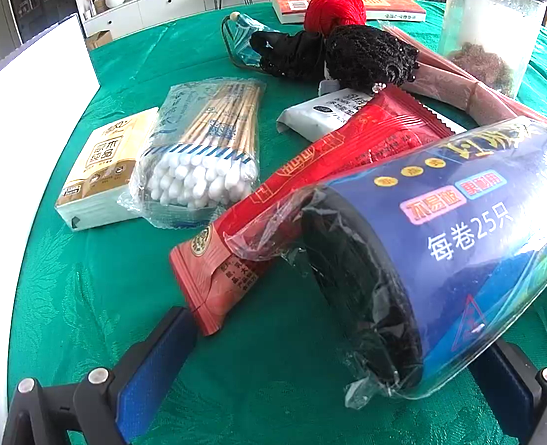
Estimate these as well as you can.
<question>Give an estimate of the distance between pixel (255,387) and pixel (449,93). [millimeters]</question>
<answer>~218 mm</answer>
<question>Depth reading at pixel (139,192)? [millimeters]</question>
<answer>~145 mm</answer>
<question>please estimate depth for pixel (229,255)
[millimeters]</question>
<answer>~114 mm</answer>
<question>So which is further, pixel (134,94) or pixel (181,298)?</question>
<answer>pixel (134,94)</answer>
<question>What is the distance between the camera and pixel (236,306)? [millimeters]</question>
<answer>~122 mm</answer>
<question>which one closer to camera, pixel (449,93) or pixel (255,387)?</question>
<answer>pixel (255,387)</answer>
